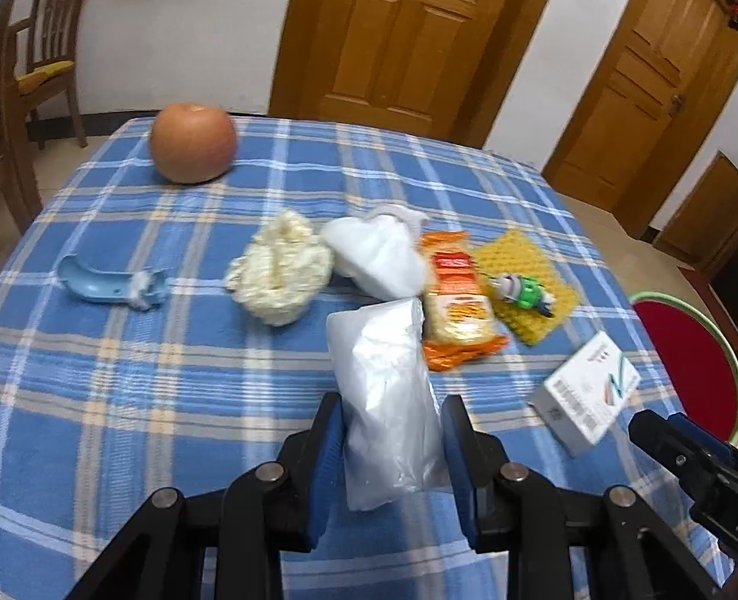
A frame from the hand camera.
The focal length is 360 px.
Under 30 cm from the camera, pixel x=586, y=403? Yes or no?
Yes
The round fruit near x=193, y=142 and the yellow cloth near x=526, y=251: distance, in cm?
Approx. 26.7 cm
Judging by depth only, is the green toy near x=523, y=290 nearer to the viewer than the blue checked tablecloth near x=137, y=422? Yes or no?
No
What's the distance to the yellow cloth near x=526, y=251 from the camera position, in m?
Approx. 0.263 m
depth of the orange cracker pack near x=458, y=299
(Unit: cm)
Approx. 20.3 cm
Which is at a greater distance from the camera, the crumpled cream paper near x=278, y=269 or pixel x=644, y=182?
Pixel x=644, y=182
